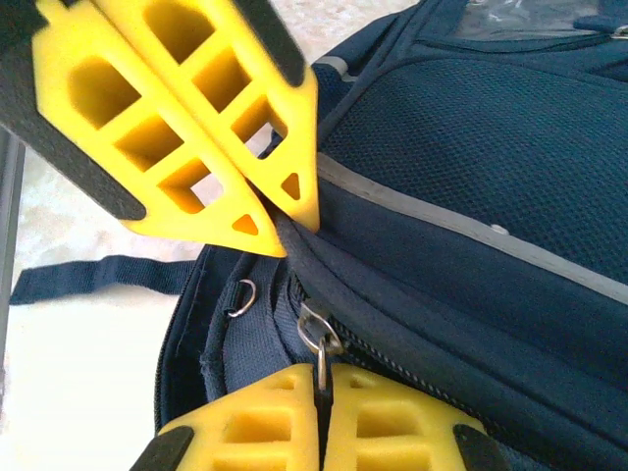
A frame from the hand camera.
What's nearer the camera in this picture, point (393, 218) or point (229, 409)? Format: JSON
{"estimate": "point (229, 409)"}
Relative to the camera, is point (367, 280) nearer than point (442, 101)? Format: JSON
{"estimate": true}
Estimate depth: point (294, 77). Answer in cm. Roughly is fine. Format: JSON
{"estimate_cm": 8}
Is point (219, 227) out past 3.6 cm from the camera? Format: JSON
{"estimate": true}
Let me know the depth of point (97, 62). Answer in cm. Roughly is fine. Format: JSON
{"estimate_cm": 7}
